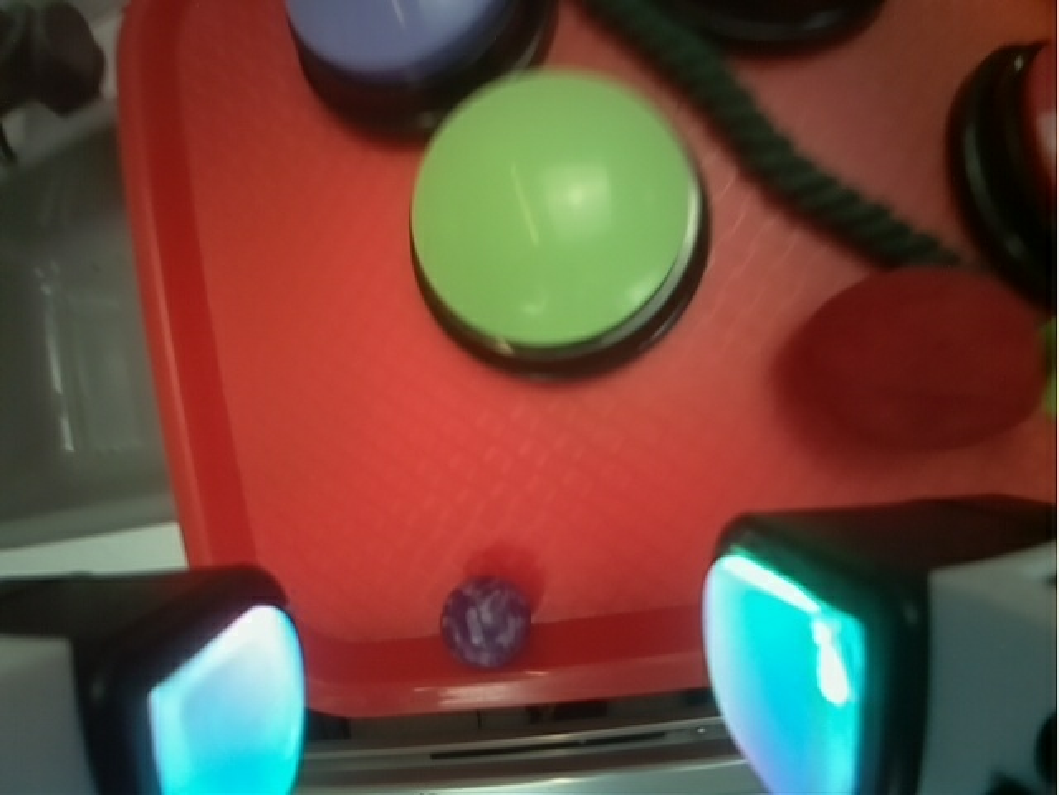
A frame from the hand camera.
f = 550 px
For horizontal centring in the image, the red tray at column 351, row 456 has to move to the right.
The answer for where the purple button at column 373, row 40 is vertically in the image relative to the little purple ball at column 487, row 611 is up.
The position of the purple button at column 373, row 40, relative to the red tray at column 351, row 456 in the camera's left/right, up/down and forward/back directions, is 0.6 inches right, 4.6 inches up and 1.4 inches back.
